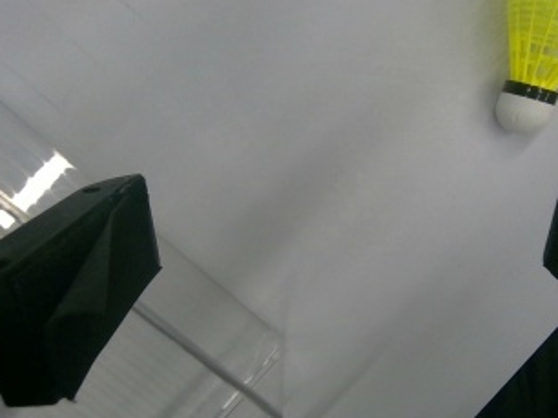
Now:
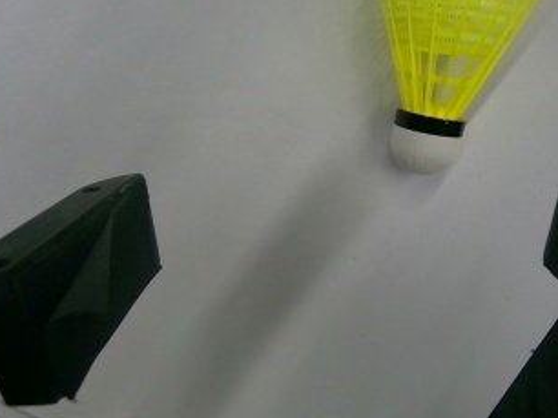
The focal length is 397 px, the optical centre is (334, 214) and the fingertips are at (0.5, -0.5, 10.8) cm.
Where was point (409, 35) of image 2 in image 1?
[530, 23]
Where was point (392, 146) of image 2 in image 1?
[498, 109]
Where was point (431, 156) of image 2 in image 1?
[531, 116]
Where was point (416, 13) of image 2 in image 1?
[539, 7]
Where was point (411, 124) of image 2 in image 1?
[518, 91]
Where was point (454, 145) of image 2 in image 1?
[550, 110]
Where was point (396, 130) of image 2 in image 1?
[503, 96]
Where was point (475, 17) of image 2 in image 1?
out of view
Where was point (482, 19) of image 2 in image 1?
out of view
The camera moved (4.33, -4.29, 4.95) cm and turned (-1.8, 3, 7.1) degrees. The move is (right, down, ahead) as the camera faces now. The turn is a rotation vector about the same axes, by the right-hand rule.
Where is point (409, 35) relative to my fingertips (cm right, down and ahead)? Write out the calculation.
In image 1: (530, 23)
Lens distortion: small
With the camera's turn undone = (530, 23) rotated by (1.8, -3, -7.1) degrees = (482, -10)
Disparity in x = 482 - 409 = 73 px
Pixels from centre = 482 - 334 = 148 px
Depth = (focal length × move right - pixels from centre × move ahead) / disparity = (397 × 4.33 - 148 × 4.95) / 73 = (1719.01 - 732.6) / 73 = 986.41 / 73 = 13.5 cm
Right of the camera = (x - centre x) × depth / focal length = (409 - 334) × 13.5 / 397 = 2.6 cm
Down from the camera = (y - centre y) × depth / focal length = (35 - 214) × 13.5 / 397 = -6.1 cm
From the fingertips = (right, down, depth) - fingertips = (2.6, -6.1, 13.5) - (0.5, -0.5, 10.8) = (2.1, -5.6, 2.7) cm
Would closing now pinch that exact spot? no
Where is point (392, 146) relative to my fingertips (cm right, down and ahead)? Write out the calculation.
In image 1: (498, 109)
Lens distortion: small
With the camera's turn undone = (498, 109) rotated by (1.8, -3, -7.1) degrees = (461, 80)
Disparity in x = 461 - 392 = 69 px
Pixels from centre = 461 - 334 = 127 px
Depth = (focal length × move right - pixels from centre × move ahead) / disparity = (397 × 4.33 - 127 × 4.95) / 69 = (1719.01 - 628.65) / 69 = 1090.36 / 69 = 15.8 cm
Right of the camera = (x - centre x) × depth / focal length = (392 - 334) × 15.8 / 397 = 2.3 cm
Down from the camera = (y - centre y) × depth / focal length = (146 - 214) × 15.8 / 397 = -2.7 cm
From the fingertips = (right, down, depth) - fingertips = (2.3, -2.7, 15.8) - (0.5, -0.5, 10.8) = (1.8, -2.2, 5.0) cm
Would closing now pinch that exact spot? no
